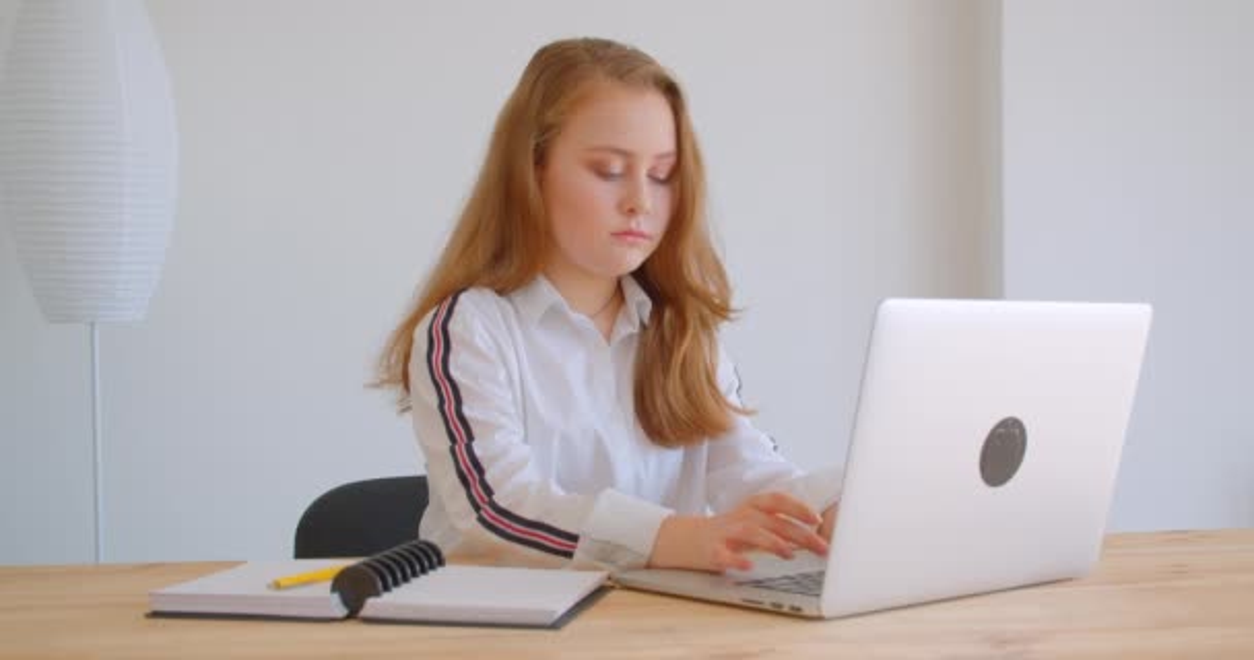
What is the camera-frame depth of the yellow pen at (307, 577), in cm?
110.3
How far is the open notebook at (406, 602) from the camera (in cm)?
104.3
